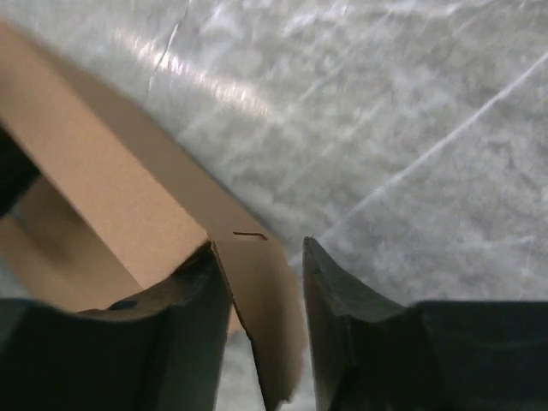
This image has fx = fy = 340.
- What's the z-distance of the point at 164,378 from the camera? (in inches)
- 2.6 in
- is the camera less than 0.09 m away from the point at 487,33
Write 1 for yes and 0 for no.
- 0
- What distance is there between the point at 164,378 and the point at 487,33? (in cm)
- 23.7 cm
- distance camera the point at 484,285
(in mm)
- 213 mm
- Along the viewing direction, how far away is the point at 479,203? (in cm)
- 20.7 cm
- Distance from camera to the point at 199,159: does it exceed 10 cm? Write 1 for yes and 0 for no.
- 1
